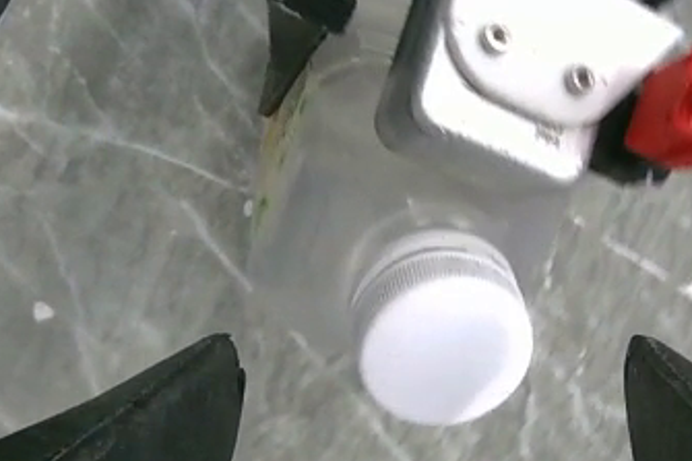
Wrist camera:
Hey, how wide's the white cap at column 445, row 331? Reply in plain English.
The white cap at column 445, row 331 is roughly 1.5in across.

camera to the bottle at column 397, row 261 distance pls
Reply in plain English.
From the lens, the bottle at column 397, row 261 is about 7.0in away.

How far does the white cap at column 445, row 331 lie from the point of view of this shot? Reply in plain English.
Measured from the camera, the white cap at column 445, row 331 is 6.8in away.

